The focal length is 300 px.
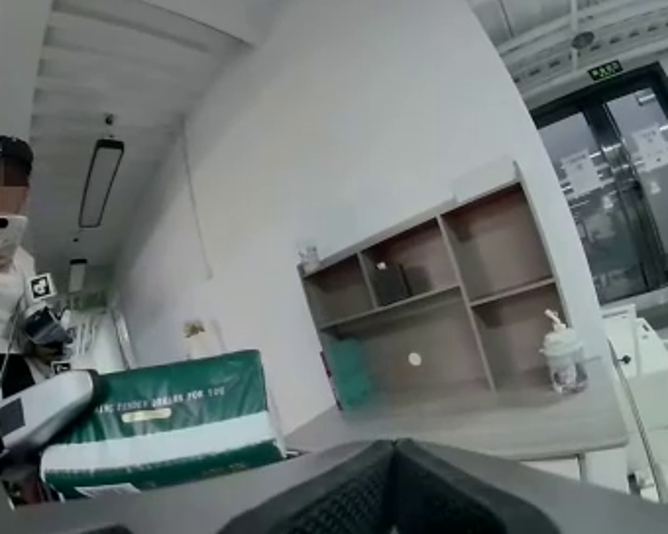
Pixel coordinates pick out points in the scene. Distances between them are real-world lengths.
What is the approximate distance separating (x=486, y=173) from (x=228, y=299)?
158.4 centimetres

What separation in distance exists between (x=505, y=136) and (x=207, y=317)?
2.05 meters

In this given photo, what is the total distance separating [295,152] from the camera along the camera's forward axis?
1.37 metres

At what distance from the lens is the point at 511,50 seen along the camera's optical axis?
1894 millimetres

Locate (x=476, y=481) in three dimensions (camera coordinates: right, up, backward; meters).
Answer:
(0.037, -0.059, -0.062)

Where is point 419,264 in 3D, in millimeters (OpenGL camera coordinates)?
(293, 13, -994)

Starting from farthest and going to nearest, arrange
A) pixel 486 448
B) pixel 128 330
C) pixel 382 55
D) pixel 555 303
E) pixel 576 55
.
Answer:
pixel 128 330
pixel 576 55
pixel 382 55
pixel 555 303
pixel 486 448

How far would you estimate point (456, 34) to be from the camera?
2.771 feet

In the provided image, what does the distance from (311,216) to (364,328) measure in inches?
21.16

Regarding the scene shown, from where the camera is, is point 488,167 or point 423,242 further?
point 423,242

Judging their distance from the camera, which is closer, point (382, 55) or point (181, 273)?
point (382, 55)

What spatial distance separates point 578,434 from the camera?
0.36 metres

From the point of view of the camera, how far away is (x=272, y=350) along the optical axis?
1581 millimetres

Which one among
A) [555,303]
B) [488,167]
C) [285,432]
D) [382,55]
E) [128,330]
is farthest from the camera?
[128,330]

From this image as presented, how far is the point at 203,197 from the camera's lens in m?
1.98

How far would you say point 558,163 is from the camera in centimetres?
268.4

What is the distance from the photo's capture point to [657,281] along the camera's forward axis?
1.99m

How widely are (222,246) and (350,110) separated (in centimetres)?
112.1

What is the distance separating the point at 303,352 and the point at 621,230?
3404 millimetres

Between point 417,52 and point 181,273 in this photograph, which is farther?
point 181,273

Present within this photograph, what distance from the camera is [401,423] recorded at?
756mm

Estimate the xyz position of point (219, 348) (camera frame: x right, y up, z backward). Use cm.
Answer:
(-80.8, -54.7, -199.8)

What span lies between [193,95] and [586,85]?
147.81 inches
